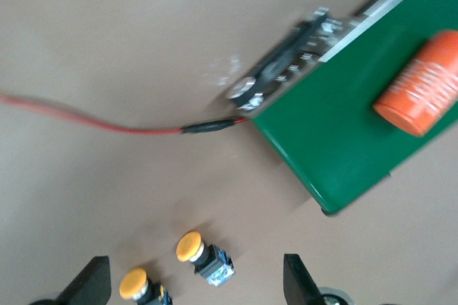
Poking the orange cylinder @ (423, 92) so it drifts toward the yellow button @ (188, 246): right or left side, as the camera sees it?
right
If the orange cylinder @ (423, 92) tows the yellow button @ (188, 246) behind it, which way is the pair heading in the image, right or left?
right
